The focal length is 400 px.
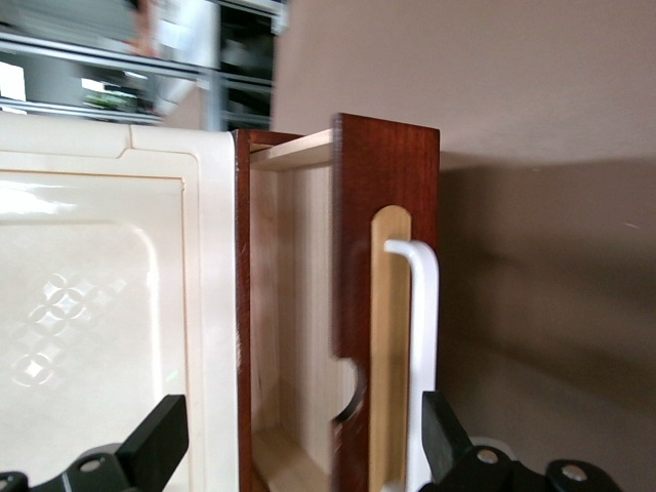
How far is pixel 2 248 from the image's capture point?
0.25 meters

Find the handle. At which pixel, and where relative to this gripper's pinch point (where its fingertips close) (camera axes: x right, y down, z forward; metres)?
(415, 338), offset (0.059, -0.004, 0.055)

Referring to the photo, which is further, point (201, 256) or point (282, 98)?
point (282, 98)

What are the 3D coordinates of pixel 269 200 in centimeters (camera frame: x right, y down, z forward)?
(-6.5, -5.3, 41.5)

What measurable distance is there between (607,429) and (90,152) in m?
0.40

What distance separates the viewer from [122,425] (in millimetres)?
308

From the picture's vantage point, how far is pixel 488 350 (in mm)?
360

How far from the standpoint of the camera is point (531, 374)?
324 millimetres

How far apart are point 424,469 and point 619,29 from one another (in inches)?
11.76

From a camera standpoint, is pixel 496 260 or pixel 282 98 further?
pixel 282 98

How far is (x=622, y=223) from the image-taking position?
259mm

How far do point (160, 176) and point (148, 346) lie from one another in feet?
0.43

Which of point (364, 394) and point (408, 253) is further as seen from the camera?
point (364, 394)

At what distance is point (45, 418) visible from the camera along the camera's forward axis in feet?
0.92

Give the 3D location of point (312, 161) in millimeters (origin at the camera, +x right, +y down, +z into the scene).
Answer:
(-16, -78, 346)

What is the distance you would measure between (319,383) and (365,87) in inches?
14.02

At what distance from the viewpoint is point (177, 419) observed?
138 millimetres

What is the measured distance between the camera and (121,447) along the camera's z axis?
0.11 metres
